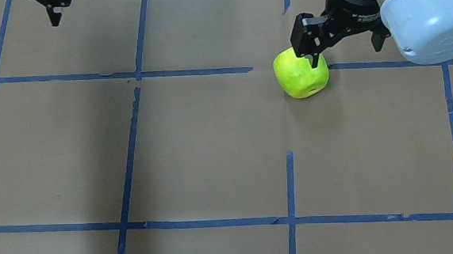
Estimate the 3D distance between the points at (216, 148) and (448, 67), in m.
0.38
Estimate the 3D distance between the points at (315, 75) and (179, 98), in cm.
22.1
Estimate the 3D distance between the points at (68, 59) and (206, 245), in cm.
38.5
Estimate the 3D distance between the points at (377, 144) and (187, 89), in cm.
30.6
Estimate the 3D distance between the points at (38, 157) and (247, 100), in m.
0.33
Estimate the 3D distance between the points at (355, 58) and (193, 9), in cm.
28.7
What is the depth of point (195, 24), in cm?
92.5
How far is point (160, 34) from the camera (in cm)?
92.2
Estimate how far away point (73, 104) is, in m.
0.88
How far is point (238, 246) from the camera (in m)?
0.77
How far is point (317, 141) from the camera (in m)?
0.83
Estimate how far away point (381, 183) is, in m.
0.80
